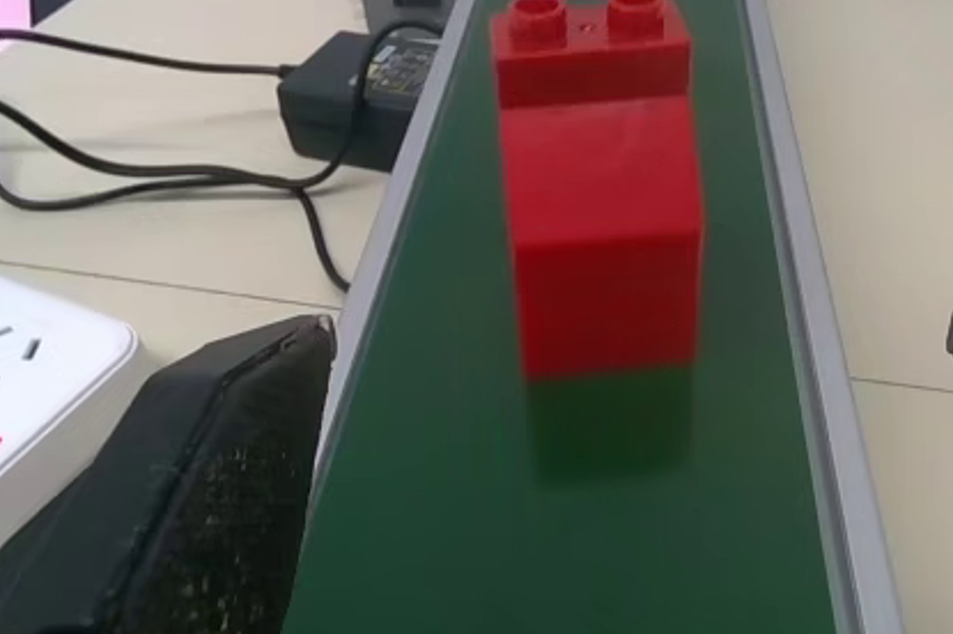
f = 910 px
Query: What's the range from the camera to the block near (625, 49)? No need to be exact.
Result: Depth: 6 in.
